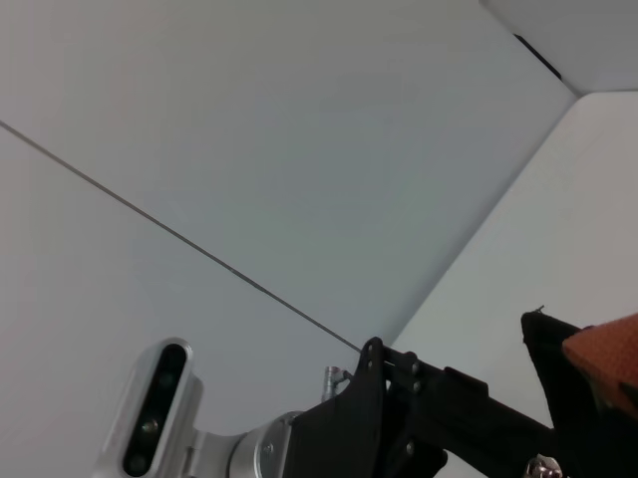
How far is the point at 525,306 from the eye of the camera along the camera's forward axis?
0.580 metres

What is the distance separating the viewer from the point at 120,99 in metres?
0.582

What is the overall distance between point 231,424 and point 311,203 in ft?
0.883

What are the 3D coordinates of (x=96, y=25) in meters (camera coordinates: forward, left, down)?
(0.564, 0.212, -0.199)

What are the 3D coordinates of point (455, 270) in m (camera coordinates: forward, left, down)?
(0.717, -0.153, 0.036)

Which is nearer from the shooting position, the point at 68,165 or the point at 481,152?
the point at 68,165

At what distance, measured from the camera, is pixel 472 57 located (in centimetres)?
68.0

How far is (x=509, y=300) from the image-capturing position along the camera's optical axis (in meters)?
0.605

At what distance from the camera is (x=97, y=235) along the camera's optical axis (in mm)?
604

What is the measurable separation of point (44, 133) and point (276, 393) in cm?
36.9

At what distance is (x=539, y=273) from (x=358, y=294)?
0.206 metres

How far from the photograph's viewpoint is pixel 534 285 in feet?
1.928

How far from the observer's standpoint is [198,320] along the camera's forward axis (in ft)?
2.143

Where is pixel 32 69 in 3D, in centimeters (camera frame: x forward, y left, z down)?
(55.7, 26.8, -15.7)

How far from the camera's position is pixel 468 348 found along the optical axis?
614mm

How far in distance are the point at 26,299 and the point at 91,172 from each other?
0.141 metres

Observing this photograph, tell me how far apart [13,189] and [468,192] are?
48.4 cm

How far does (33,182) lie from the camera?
0.577 meters

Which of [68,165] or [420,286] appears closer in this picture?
[68,165]

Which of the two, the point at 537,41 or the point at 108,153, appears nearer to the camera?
the point at 108,153

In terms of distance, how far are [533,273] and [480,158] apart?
17.1 centimetres
